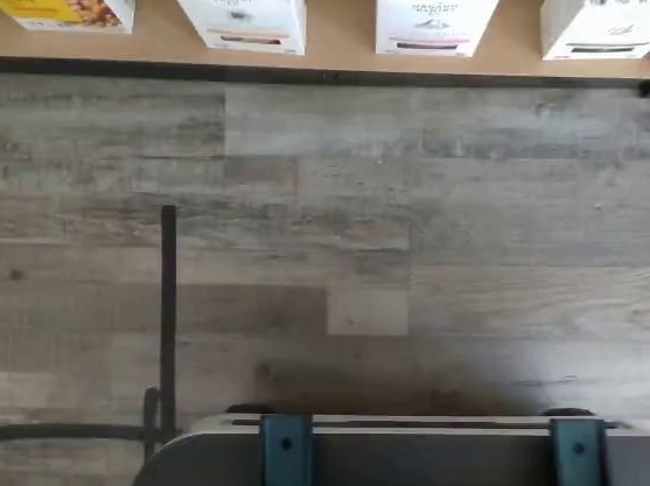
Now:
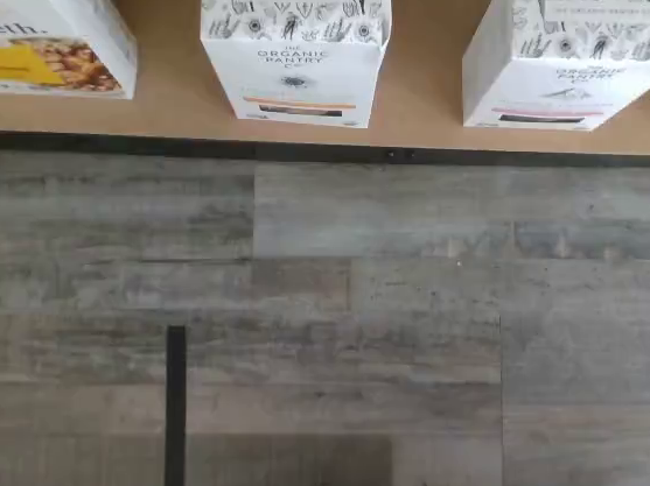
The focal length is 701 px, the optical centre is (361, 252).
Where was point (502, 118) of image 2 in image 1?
[398, 45]
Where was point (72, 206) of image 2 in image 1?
[91, 117]
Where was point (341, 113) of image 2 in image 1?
[279, 42]
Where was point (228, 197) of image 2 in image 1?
[206, 110]
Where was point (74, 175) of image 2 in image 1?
[92, 93]
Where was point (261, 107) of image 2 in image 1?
[222, 37]
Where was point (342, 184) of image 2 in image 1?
[292, 100]
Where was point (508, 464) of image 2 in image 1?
[412, 308]
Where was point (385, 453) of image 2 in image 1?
[321, 299]
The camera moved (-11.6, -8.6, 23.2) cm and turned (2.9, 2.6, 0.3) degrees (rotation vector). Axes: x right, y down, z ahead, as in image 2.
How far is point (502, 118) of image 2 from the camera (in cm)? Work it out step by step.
In image 1: (398, 45)
Lens distortion: small
Without the rotation = (398, 45) rotated by (-2.9, -2.6, -0.3) degrees = (365, 83)
Parallax in x = 365 − 502 = -137 px
Pixels from centre = 365 − 361 = 4 px
Depth = (focal length × move right − pixels from centre × move ahead) / parallax = (701 × (-11.6) − 4 × 23.2) / (-137) = (-8131.6 − 92.8) / (-137) = -8224.4 / (-137) = 60.0 cm
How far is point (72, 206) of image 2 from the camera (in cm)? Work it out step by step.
In image 1: (91, 117)
Lens distortion: small
Without the rotation = (91, 117) rotated by (-2.9, -2.6, -0.3) degrees = (56, 153)
Parallax in y = 153 − 206 = -53 px
Pixels from centre = 153 − 252 = -99 px
Depth = (focal length × move down − pixels from centre × move ahead) / parallax = (701 × (-8.6) − (-99) × 23.2) / (-53) = (-6028.6 − (-2296.8)) / (-53) = -3731.8 / (-53) = 70.4 cm
